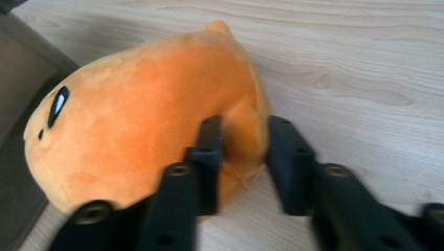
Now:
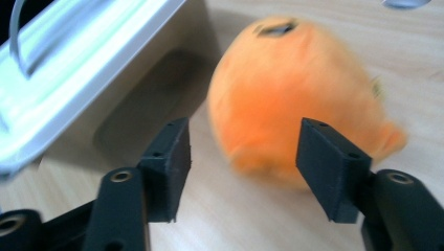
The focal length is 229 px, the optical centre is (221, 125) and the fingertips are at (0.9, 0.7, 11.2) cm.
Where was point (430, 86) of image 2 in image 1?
[315, 95]
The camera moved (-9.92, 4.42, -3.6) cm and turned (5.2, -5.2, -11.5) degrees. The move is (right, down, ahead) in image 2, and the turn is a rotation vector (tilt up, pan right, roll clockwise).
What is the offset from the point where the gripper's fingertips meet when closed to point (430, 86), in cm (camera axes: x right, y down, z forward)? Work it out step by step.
Same point in image 1: (315, 95)
Lens distortion: small
Without the rotation = (315, 95) rotated by (-5.2, 5.2, 11.5) degrees = (342, 137)
Disparity in x = 342 - 430 = -88 px
Pixels from centre = 342 - 221 = 121 px
Depth = (focal length · move right - pixels from centre · move ahead) / disparity = (229 · (-9.92) - 121 · (-3.6)) / (-88) = (-2271.68 - (-435.6)) / (-88) = -1836.08 / (-88) = 20.9 cm
Right of the camera ≈ 19.3 cm
Down from the camera ≈ -3.6 cm
Offset = (right, down, depth) - fingertips = (19.3, -3.6, 20.9) - (0.9, 0.7, 11.2) = (18.4, -4.3, 9.7) cm
If I closed now, would that point be between the fingertips? no
